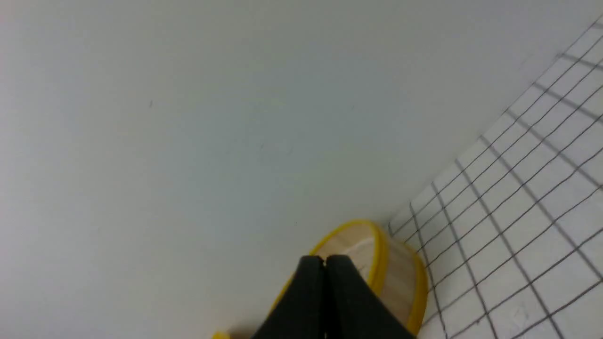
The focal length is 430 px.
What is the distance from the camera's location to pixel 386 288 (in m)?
0.446

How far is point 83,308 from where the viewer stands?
0.835 m

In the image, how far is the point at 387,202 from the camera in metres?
0.675

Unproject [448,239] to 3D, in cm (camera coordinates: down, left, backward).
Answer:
(7.7, -16.9, -52.6)

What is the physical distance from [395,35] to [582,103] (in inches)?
9.16

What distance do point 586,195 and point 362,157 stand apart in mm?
306

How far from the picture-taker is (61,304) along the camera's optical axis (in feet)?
2.738

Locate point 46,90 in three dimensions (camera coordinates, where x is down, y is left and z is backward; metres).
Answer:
(-0.126, 0.383, -0.622)

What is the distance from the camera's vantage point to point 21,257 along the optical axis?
2.566 ft

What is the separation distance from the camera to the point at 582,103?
1.582 feet

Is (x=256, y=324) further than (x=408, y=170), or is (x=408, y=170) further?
(x=256, y=324)

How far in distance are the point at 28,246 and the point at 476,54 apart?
0.804m

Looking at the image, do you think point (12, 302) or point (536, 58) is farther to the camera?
point (12, 302)

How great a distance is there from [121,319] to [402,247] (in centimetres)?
62.4

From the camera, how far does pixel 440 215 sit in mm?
578

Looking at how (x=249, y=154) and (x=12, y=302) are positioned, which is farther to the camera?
(x=12, y=302)

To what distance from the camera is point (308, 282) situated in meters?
0.097

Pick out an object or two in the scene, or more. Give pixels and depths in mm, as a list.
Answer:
- basket (400, 278): 459 mm
